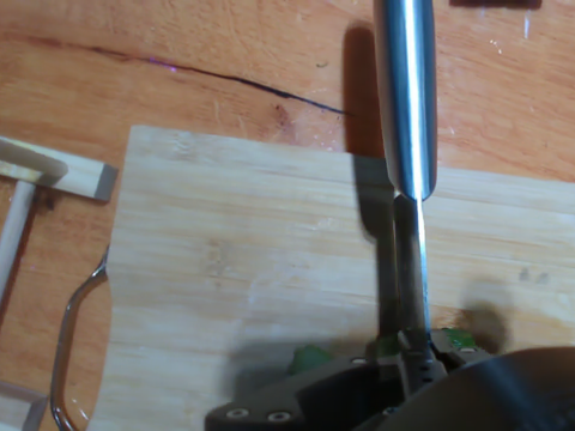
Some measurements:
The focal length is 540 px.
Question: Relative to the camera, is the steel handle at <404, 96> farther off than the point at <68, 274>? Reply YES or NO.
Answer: NO

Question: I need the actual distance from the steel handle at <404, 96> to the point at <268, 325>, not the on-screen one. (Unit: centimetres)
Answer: 14.0

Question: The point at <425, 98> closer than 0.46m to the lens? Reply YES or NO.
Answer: YES

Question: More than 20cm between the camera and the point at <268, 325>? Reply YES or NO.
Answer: YES

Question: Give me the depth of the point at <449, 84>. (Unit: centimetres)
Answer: 30.4

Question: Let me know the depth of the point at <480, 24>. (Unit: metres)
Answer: 0.307

